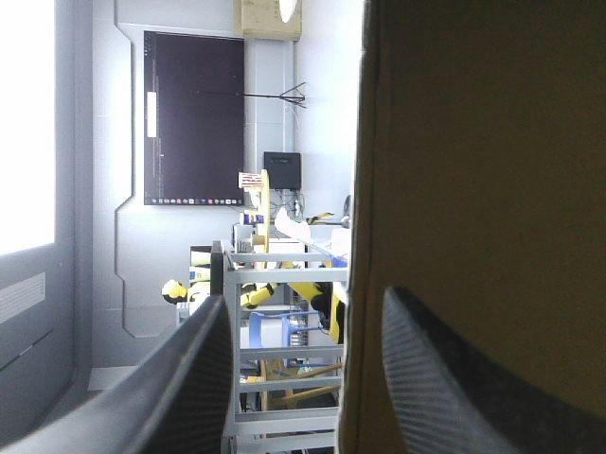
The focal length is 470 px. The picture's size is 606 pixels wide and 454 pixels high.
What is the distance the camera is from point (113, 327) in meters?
4.94

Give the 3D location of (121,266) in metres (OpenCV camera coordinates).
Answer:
(-1.869, 0.663, 4.969)

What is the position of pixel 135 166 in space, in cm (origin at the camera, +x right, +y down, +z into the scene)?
(-169.2, -38.3, 488.5)

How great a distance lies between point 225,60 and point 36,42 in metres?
1.97

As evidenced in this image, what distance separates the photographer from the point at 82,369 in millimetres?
4719

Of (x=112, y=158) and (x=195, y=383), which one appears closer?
(x=195, y=383)

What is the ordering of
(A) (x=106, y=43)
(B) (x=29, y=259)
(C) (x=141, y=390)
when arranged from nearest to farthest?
(C) (x=141, y=390), (B) (x=29, y=259), (A) (x=106, y=43)

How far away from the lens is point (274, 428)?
6.999 feet

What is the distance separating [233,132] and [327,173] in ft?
3.88

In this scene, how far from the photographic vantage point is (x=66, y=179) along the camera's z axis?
13.959 feet

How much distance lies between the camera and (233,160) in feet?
17.27

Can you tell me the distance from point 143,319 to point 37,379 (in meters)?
1.24

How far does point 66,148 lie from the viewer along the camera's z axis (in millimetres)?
4223

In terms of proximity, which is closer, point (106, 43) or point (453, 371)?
point (453, 371)

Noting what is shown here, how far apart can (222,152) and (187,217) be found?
2.678 ft

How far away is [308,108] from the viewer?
526.1cm

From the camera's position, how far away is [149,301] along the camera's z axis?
5066 mm

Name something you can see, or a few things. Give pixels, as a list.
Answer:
- raised board wall (473, 142)
